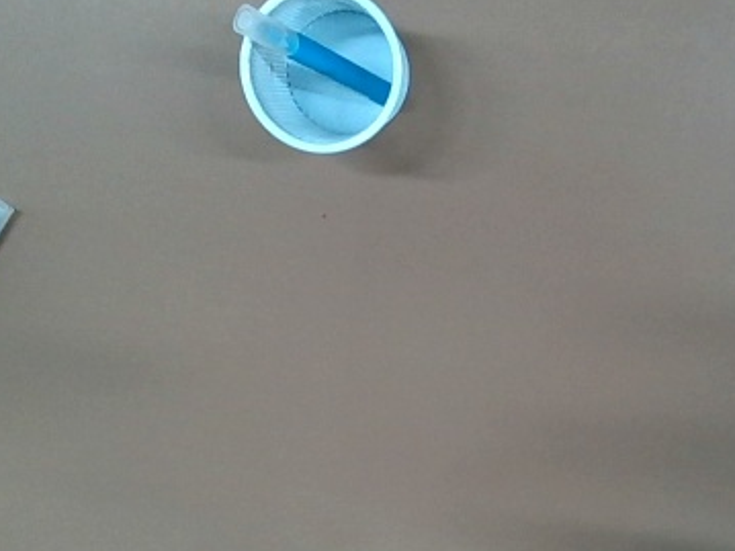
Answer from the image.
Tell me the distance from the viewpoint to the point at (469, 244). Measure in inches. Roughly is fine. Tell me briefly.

Looks like 22 inches.

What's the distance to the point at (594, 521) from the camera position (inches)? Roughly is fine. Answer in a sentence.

It's about 23 inches away.

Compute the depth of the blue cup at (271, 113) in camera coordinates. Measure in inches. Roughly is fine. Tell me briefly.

Maybe 18 inches.

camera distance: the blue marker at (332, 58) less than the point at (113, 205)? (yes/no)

Yes.

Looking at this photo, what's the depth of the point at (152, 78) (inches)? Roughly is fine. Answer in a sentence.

I'd say 22 inches.

